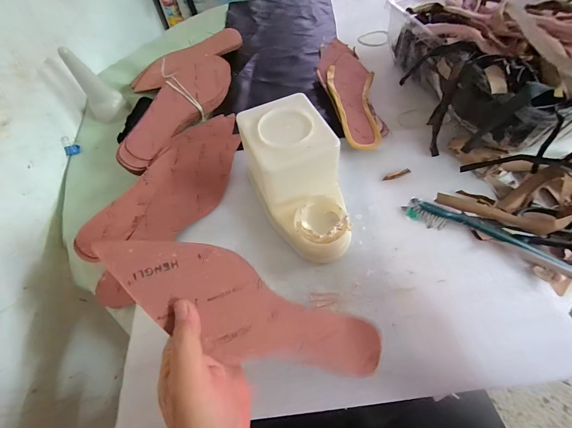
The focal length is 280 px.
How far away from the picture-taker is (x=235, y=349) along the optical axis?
236 millimetres

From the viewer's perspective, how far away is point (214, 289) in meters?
0.239

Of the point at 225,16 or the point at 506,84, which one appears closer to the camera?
the point at 506,84

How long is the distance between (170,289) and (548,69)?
21.45 inches

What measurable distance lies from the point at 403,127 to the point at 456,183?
13.4 cm

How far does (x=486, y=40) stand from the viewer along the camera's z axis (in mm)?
406

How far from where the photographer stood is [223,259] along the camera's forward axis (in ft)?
0.808

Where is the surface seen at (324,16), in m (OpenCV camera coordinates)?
(0.098, -0.508, 0.710)

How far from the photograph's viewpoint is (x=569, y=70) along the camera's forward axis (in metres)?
0.363

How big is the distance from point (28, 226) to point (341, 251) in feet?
1.627

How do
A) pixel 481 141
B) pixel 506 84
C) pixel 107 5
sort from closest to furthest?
1. pixel 506 84
2. pixel 481 141
3. pixel 107 5

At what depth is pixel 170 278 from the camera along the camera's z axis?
0.229 metres

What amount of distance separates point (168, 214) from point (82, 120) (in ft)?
1.172

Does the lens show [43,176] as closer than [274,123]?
No

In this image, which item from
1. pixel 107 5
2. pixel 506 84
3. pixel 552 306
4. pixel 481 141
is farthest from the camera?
pixel 107 5

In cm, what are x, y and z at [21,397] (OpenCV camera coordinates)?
(-39.8, 27.6, 41.6)

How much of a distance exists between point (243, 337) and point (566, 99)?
51.0 cm

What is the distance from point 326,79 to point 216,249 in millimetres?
432

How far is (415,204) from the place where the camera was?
221 mm

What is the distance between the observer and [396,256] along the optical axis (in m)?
0.357

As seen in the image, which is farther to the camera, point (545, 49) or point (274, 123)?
point (545, 49)

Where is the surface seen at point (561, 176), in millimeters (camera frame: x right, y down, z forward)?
(364, -50, 366)

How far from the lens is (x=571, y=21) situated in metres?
0.380
